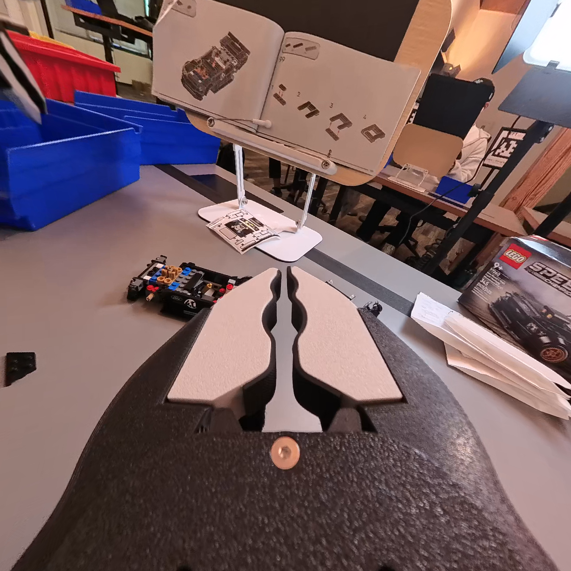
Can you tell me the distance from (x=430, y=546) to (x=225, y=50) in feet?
1.566

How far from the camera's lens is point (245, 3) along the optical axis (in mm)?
324

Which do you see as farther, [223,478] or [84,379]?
[84,379]

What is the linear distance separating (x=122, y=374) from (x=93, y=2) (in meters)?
4.193

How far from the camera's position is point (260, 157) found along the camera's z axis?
13.455 feet

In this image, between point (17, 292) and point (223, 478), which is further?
point (17, 292)

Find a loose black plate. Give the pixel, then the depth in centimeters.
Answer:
(20, 367), 18.9 centimeters

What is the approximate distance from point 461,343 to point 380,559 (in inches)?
14.13

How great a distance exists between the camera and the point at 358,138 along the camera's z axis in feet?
1.084

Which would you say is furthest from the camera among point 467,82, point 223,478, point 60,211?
point 467,82

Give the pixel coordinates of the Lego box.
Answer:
(525, 293)

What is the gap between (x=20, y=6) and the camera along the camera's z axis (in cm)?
452.3

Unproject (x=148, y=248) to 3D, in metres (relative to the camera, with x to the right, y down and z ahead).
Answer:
(-0.198, -0.054, 0.347)

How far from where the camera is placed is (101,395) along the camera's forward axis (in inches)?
7.50

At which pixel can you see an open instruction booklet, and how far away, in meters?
(278, 86), 0.333 meters

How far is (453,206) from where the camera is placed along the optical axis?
1.314 meters

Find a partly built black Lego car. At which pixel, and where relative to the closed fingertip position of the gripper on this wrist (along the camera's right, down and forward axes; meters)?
(182, 287), offset (-0.116, 0.011, 0.126)

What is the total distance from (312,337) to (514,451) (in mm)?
314

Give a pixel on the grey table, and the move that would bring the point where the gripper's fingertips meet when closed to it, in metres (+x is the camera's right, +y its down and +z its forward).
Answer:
(77, 309), offset (-0.211, 0.032, 0.099)

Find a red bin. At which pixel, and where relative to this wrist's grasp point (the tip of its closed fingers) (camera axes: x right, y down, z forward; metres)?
(62, 71), offset (-0.549, -0.518, 0.444)

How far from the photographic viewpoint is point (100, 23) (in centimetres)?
243.7

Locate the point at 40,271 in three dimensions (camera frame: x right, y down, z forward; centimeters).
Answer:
(-27.3, -1.5, 26.8)

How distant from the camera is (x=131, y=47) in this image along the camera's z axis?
429.3 centimetres
